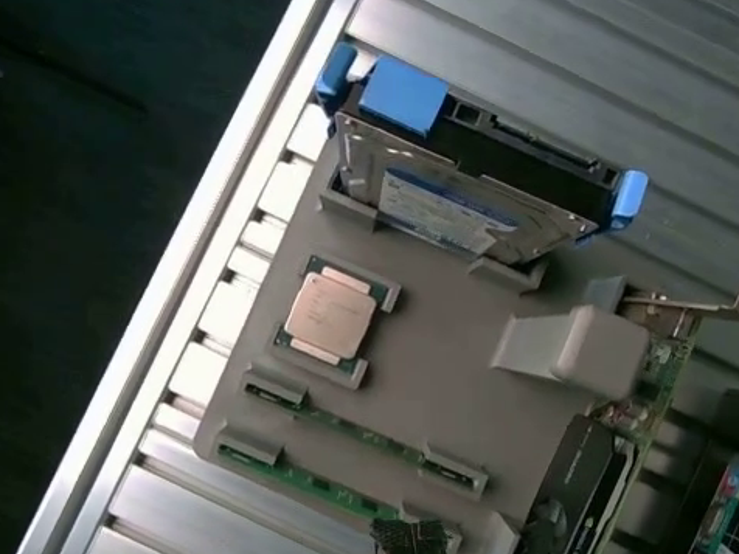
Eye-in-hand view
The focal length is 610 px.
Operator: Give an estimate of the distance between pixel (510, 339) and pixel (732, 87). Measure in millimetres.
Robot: ~215 mm.
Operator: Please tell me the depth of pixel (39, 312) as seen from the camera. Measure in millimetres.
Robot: ~1177 mm.
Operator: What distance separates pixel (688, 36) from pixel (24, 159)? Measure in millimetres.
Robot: ~1211 mm.
